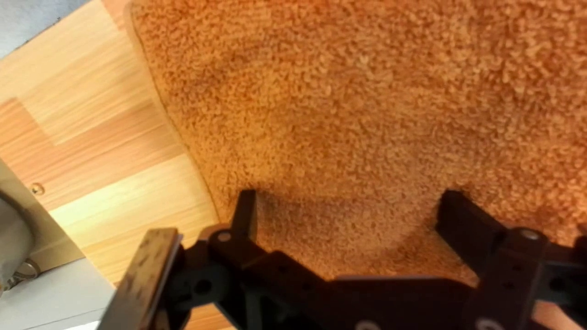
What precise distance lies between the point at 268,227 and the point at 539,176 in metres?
0.12

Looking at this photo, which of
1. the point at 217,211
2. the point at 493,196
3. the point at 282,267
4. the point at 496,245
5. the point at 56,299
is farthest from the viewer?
the point at 56,299

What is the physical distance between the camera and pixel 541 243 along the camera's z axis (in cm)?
10.5

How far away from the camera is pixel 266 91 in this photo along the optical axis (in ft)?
0.45

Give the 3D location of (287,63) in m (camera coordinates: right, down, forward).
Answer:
(-0.002, -0.040, 0.131)

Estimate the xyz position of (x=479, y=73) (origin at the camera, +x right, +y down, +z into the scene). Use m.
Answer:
(0.069, -0.034, 0.124)

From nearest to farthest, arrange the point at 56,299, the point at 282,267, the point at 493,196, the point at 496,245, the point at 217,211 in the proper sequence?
the point at 282,267
the point at 496,245
the point at 493,196
the point at 217,211
the point at 56,299

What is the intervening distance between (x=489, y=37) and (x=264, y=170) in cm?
10.1

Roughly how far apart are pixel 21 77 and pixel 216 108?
0.10 metres

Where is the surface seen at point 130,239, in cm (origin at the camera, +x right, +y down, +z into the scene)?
(-9.7, 4.5, 20.2)

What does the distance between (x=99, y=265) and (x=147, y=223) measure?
0.174 ft

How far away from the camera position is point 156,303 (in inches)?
3.26

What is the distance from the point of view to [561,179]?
5.27 inches

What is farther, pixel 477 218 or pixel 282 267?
pixel 477 218

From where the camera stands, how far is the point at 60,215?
0.20 metres

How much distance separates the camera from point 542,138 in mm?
129

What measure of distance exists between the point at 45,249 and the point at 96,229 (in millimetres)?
214

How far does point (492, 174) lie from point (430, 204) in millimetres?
28

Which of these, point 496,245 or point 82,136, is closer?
point 496,245

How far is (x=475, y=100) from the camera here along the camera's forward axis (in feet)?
0.42

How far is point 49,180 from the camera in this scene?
0.19 metres

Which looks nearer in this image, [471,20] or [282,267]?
[282,267]

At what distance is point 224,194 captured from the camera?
162mm
